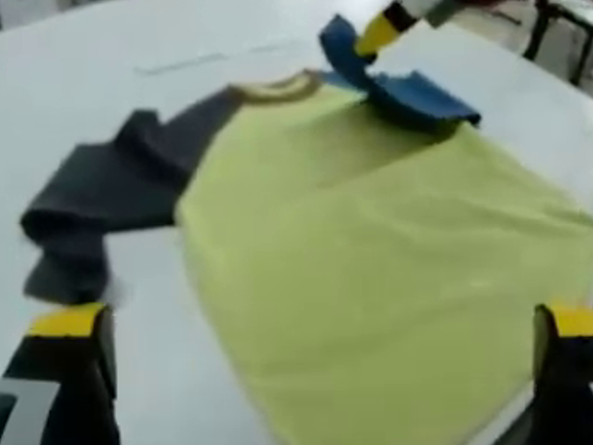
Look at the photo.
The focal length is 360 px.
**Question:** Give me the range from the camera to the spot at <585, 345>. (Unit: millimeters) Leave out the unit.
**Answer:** 69

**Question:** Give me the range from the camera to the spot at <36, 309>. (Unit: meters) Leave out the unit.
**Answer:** 0.228

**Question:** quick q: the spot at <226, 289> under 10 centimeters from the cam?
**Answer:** no

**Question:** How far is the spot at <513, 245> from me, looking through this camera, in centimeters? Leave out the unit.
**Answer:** 27.9

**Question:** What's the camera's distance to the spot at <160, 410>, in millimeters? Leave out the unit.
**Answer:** 191

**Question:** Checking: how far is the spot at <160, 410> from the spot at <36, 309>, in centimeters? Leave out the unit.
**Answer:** 13.3

